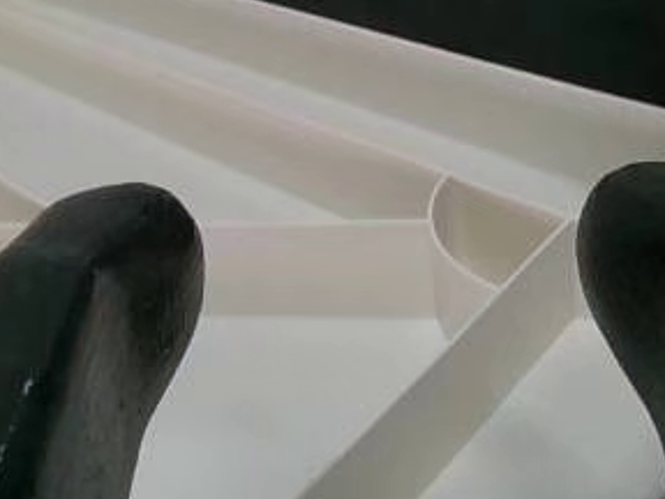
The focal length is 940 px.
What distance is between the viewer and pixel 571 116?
0.789ft

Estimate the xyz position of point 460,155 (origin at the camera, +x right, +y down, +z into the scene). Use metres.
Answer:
(0.037, -0.027, 0.271)

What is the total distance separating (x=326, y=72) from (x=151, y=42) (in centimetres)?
10.8

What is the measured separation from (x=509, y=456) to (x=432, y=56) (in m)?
0.13

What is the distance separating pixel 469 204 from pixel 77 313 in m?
0.17

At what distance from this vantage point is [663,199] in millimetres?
89

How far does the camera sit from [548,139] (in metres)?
0.25

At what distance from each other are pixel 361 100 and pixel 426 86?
0.03 meters

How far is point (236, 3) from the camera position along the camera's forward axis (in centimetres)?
33.4

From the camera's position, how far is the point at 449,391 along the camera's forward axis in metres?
0.17

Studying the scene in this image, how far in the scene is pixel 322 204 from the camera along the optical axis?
0.27 metres

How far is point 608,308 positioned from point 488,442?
0.273 feet

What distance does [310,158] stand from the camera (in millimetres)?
275

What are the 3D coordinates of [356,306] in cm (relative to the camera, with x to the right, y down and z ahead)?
(0.6, 1.3, 23.1)

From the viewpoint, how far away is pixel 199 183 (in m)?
0.30

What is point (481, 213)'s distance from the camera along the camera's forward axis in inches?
8.79

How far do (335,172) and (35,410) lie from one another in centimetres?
20.9

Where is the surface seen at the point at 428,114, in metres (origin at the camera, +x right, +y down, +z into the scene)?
(0.029, -0.041, 0.282)
